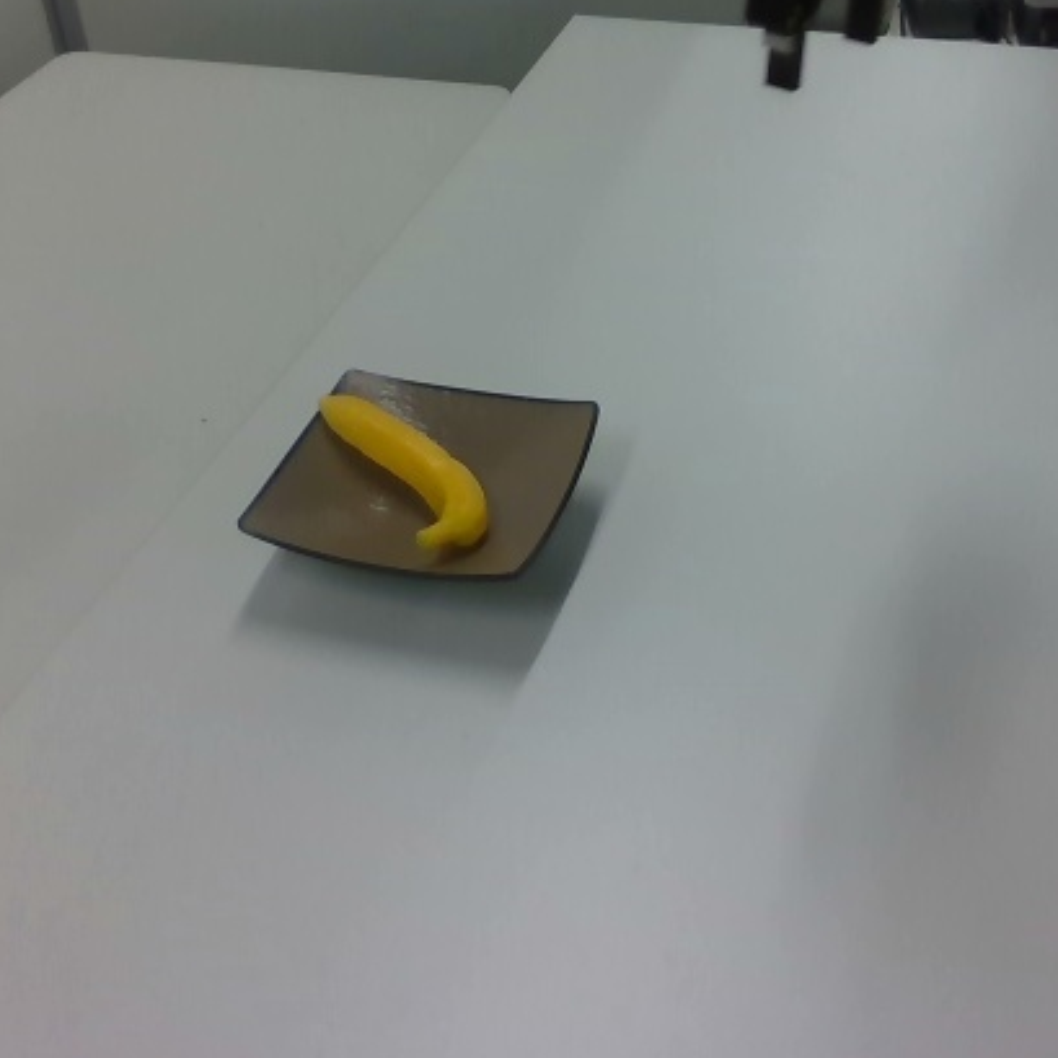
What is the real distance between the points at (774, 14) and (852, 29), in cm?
12.4
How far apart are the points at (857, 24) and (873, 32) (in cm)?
1.2
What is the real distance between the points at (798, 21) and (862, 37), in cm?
10.8
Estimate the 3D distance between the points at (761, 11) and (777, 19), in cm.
1.3
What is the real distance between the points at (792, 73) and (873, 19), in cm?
9.3
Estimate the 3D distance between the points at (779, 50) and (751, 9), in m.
0.03
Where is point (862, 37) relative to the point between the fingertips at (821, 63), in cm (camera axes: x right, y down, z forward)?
3.1, -2.2, 2.2
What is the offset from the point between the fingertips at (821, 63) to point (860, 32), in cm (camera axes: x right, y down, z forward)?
2.9, -2.5, 2.2
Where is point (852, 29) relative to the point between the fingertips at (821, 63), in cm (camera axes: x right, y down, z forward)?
2.5, -2.7, 2.4
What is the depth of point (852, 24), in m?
1.00
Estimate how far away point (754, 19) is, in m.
0.91
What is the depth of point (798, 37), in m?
0.92
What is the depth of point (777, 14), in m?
0.89
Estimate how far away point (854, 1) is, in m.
0.99
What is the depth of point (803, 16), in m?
0.91
